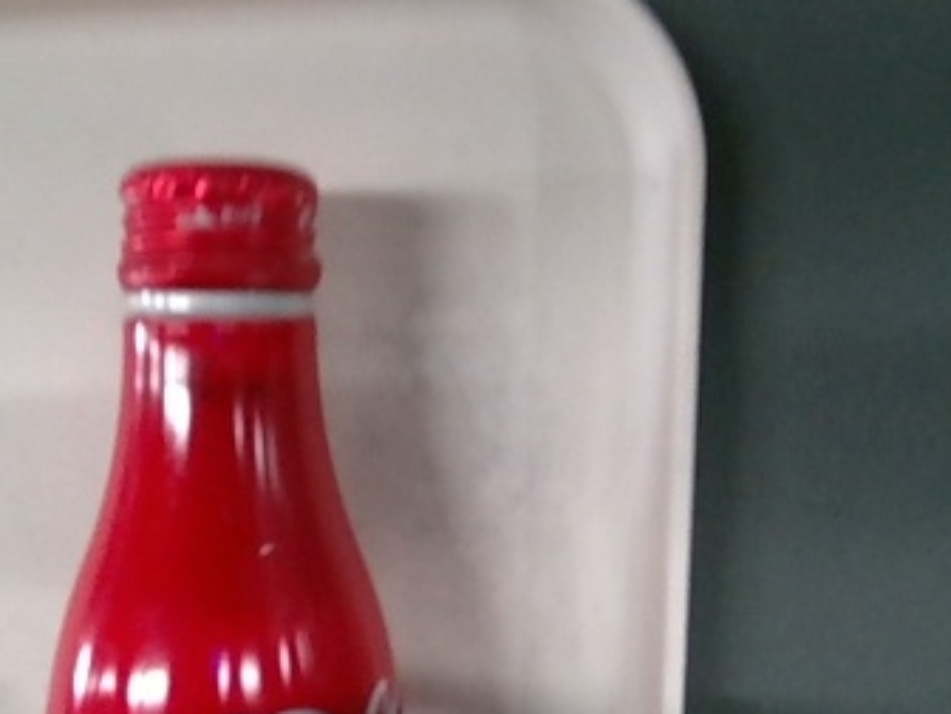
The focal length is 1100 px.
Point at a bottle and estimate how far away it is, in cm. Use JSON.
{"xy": [227, 692], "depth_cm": 14.6}
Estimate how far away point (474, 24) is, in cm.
18.9
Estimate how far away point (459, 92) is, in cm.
19.0
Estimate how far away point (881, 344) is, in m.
0.179
